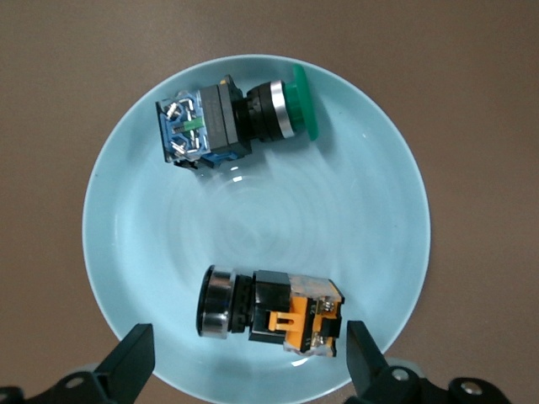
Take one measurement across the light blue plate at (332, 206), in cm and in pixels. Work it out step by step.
Physical size ~ 18.5 cm
Opposite edges: (82, 229), (429, 229)
Size in pixels = 429 - 82 = 347 px
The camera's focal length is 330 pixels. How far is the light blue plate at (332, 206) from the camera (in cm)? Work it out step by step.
Distance = focal length * physical size / size in pixels = 330 * 18.5 / 347 = 17.6 cm
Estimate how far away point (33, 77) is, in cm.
21.1
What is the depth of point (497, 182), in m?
0.172
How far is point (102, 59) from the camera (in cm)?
20.5
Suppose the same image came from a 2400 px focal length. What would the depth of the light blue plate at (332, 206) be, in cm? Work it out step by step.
Distance = focal length * physical size / size in pixels = 2400 * 18.5 / 347 = 128.0 cm
